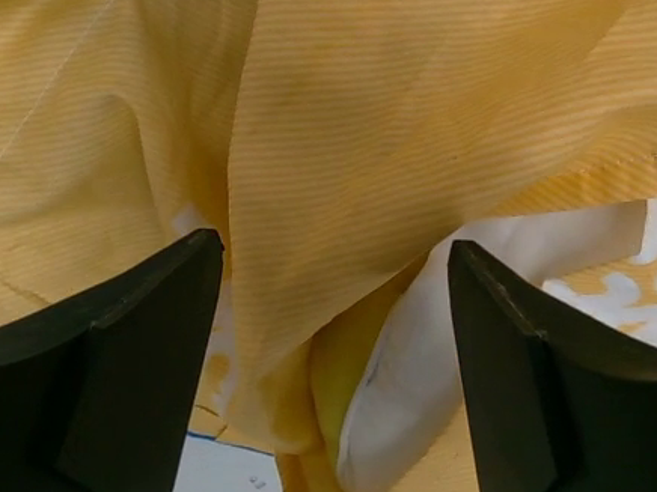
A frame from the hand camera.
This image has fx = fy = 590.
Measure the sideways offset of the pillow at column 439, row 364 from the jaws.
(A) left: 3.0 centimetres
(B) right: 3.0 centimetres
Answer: B
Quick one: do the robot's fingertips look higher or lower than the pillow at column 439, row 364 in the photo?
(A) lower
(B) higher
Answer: B
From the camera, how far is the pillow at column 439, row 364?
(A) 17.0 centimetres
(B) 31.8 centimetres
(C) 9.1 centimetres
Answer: A
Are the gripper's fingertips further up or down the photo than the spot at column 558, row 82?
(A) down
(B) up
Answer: A
